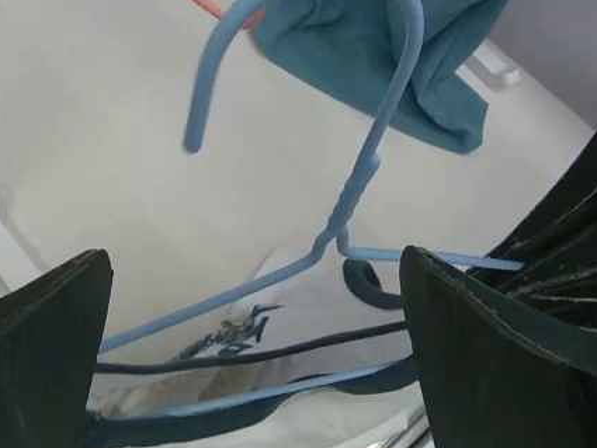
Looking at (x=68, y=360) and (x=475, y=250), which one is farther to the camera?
(x=475, y=250)

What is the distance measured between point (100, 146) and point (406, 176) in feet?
1.11

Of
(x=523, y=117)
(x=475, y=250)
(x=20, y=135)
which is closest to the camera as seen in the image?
(x=20, y=135)

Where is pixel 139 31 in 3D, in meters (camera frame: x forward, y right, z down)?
(0.640, -0.193, -0.234)

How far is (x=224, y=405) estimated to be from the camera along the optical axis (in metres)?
0.26

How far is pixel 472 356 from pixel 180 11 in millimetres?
662

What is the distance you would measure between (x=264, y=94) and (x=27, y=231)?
0.30 metres

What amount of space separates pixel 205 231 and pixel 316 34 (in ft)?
1.01

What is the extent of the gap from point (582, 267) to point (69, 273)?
18.7 centimetres

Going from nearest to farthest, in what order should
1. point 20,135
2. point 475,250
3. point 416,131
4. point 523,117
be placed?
point 20,135
point 475,250
point 416,131
point 523,117

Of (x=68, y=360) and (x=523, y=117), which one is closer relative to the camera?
(x=68, y=360)

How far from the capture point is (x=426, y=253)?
0.14m

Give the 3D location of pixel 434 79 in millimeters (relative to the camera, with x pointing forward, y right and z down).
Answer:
(642, 157, -168)

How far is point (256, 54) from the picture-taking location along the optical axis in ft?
2.17

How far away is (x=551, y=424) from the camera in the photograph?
7.7 cm

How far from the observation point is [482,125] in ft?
2.22

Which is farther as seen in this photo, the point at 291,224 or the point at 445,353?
the point at 291,224

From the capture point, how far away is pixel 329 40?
0.69 m

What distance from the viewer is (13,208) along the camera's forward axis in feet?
1.67

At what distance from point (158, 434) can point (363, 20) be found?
583 mm

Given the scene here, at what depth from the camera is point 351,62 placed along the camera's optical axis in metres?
0.68

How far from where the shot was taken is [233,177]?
57.7cm

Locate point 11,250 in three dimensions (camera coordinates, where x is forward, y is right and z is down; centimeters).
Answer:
(47.1, -25.7, 2.4)
